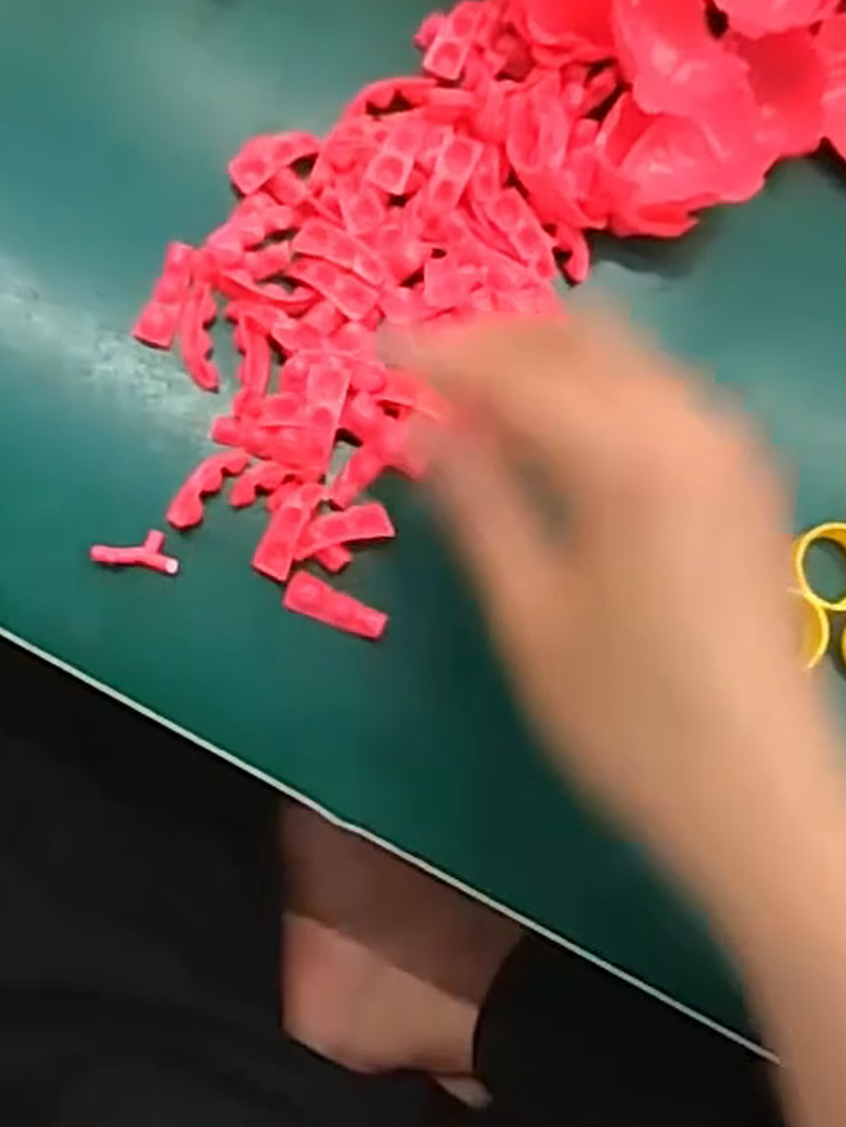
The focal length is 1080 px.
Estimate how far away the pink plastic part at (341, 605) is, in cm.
31.8
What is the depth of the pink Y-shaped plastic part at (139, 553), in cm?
31.4
